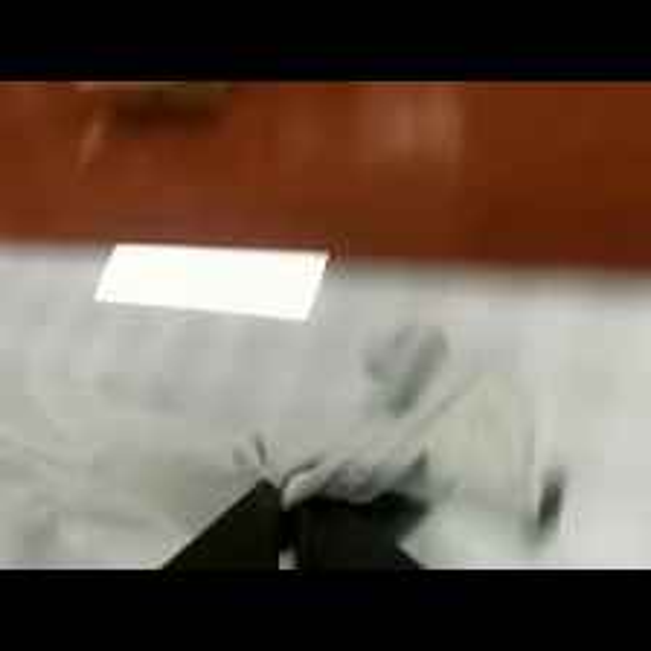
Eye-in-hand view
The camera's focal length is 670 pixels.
Input: Report the depth value at the surface at 605,387.
Output: 52.8 centimeters.
Input: What's the as-the-crow-flies distance from the surface at 324,350 to the surface at 466,463?
Output: 17.2 centimeters.
Input: Find the distance between the surface at 306,428 and the camera.
Output: 60.4 centimeters.
Input: Is the surface at 466,463 more distant from the camera than 90 centimeters?
Output: No.
Input: Need the farther of the surface at 324,350 and the surface at 254,510 from the camera.
Output: The surface at 324,350.
Input: Check: the surface at 530,544 nearer than 100 centimeters to camera?
Output: Yes.
Input: Estimate the true distance between the surface at 306,428 and the surface at 530,544.
Output: 20.9 centimeters.
